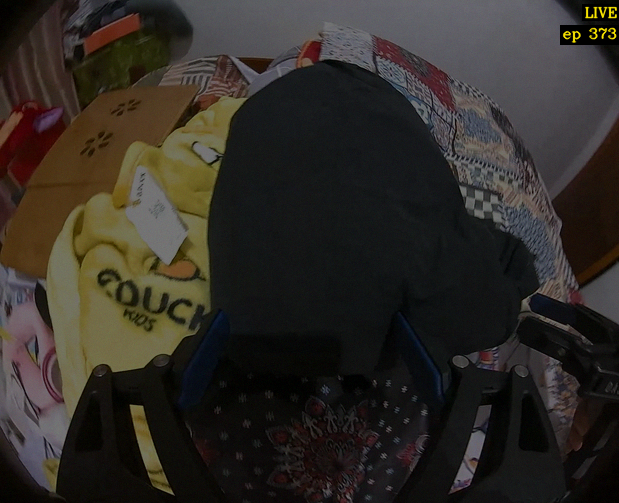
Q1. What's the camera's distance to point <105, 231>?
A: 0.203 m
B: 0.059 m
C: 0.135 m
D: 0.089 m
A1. C: 0.135 m

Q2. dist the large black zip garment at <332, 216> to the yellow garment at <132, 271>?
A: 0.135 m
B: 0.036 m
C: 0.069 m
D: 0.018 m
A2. A: 0.135 m

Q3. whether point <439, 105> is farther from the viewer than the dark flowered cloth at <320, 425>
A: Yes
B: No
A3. A: Yes

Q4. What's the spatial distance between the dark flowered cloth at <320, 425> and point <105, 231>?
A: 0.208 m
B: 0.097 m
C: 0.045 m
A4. A: 0.208 m

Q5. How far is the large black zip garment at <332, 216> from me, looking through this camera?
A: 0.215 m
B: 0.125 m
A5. B: 0.125 m

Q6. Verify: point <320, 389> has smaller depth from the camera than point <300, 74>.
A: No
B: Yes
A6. B: Yes

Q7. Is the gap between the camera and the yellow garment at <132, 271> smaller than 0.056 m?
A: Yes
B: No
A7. B: No

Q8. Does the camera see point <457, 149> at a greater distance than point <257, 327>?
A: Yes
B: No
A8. A: Yes

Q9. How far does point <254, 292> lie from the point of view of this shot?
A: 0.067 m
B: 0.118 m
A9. B: 0.118 m

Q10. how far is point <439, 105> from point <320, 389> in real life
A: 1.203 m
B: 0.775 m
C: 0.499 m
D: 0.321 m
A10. C: 0.499 m

